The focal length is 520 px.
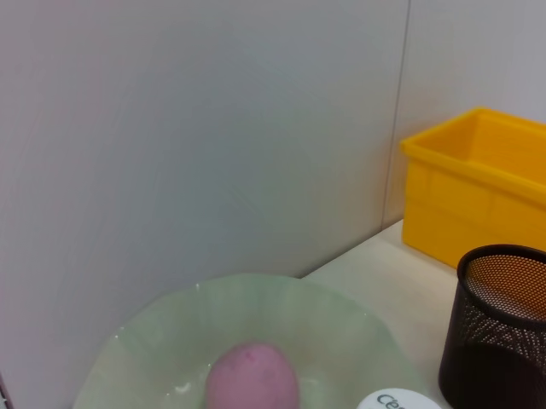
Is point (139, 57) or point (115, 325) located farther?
point (115, 325)

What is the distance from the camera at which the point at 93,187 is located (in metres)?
0.330

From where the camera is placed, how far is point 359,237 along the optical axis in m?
0.567

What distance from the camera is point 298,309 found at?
408 mm

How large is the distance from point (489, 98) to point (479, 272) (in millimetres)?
335

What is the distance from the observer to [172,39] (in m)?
0.328

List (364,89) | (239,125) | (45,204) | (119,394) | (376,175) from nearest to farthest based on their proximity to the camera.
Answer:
(45,204), (119,394), (239,125), (364,89), (376,175)

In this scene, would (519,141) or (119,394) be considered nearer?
(119,394)

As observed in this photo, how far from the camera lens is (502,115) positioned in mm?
553

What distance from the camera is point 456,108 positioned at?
0.598 metres

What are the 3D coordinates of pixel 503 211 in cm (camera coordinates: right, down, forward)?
(20.2, 0.4, 44.7)

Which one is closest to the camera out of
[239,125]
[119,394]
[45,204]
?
[45,204]

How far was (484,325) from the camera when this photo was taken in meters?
0.330

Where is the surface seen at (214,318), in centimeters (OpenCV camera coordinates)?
(-4.1, 8.7, 40.5)

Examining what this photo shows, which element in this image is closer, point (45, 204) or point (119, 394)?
point (45, 204)

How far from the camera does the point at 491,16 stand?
1.872 feet

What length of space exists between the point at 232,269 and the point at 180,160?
123 mm

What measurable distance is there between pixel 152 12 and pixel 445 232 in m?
0.340

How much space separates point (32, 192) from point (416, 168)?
0.341 metres

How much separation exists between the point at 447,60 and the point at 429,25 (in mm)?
59

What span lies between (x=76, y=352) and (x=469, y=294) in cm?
27.0

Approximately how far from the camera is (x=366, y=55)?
45.7 centimetres

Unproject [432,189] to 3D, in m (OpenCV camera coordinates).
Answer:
(0.157, -0.016, 0.495)
